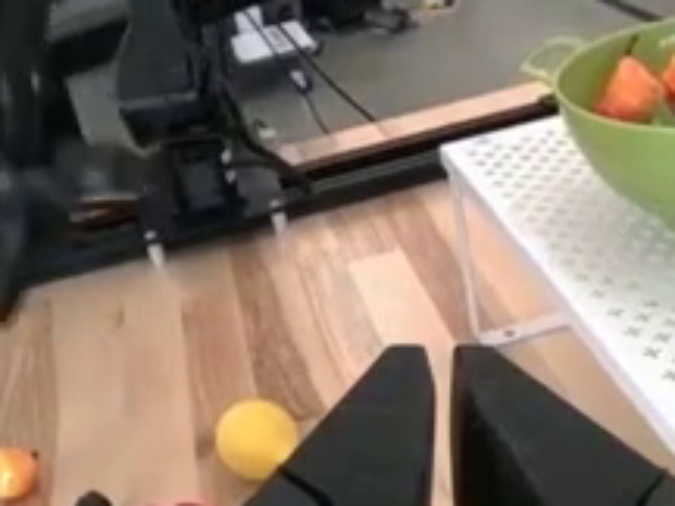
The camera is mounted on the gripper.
<question>how far between the surface at (507, 398) and the surface at (601, 207)
Tell me briefly.</question>
<answer>~0.414 m</answer>
<question>Could you tell me how far apart the surface at (657, 82) and the surface at (123, 376) really are? Tell me briefly.</question>
<answer>Around 0.425 m.</answer>
<question>Between the surface at (657, 82) and the surface at (298, 345), which is further from where the shot was taken? Answer in a sentence.</question>
<answer>It would be the surface at (298, 345).</answer>
<question>Can you tell how far the surface at (604, 117) is from the camera? Tell me briefly.</question>
<answer>About 0.403 m from the camera.</answer>
<question>The surface at (601, 207) and the surface at (123, 376): which is further from the camera? Tell me briefly.</question>
<answer>Farther: the surface at (123, 376)</answer>
